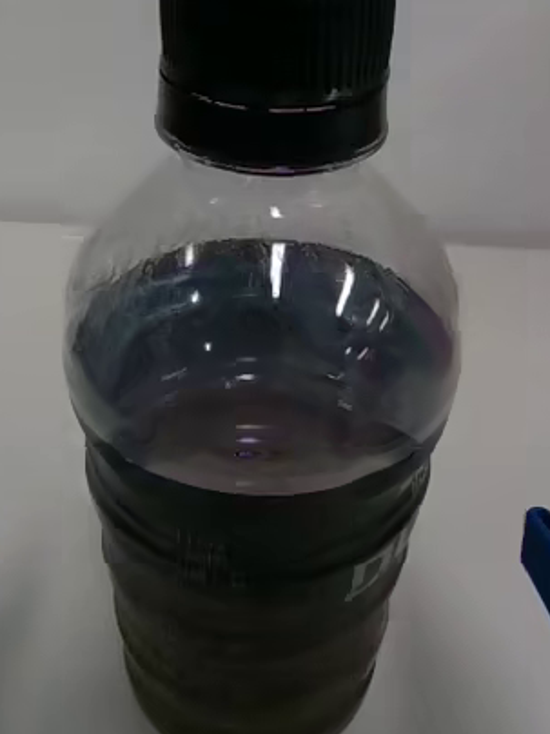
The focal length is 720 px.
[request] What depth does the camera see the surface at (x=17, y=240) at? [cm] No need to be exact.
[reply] 36
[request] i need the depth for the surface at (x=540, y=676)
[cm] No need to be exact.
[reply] 20
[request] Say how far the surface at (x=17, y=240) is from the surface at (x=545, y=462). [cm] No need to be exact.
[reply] 27
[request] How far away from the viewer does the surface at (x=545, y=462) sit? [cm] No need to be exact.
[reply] 26
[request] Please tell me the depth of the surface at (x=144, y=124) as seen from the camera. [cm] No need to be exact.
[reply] 34
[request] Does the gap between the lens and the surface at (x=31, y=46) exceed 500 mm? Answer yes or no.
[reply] No.
